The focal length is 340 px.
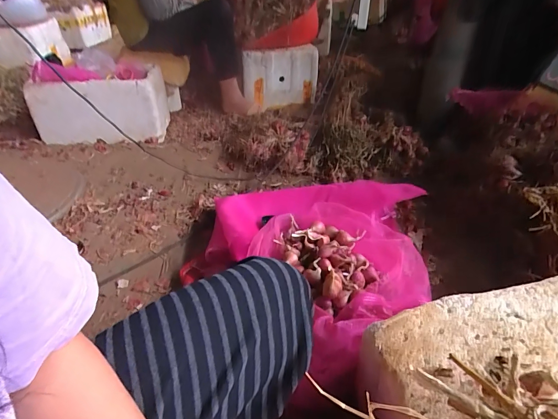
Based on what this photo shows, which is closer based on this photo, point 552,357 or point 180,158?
point 552,357

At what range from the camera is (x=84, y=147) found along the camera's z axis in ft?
4.662

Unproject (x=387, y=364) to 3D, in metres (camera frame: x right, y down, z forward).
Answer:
(0.124, 0.178, 0.396)

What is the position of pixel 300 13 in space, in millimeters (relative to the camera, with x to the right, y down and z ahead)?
(103, -956, 1686)

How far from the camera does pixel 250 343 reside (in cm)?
39.8

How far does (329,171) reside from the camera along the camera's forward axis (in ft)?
4.046

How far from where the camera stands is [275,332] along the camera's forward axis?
42.7cm

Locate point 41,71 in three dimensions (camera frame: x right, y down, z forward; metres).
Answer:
(-0.895, -0.518, 1.289)

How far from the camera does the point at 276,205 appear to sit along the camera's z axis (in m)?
1.019

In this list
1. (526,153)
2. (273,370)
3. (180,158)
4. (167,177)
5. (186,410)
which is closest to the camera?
(186,410)

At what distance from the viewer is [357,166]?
4.154 feet

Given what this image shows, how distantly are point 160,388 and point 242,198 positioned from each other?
0.697 metres

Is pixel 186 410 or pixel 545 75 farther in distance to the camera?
pixel 545 75

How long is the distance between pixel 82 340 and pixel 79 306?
1.68 inches

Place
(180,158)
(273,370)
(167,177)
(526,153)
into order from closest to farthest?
(273,370), (526,153), (167,177), (180,158)

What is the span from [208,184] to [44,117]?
0.736 meters

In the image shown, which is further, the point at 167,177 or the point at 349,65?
the point at 349,65

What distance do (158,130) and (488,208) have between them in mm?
1288

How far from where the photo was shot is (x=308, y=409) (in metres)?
0.575

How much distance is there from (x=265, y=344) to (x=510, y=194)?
0.847 m

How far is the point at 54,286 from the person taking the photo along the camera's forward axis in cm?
28.5

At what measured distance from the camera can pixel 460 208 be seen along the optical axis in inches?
39.51

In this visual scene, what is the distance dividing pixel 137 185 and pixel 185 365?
95.2cm
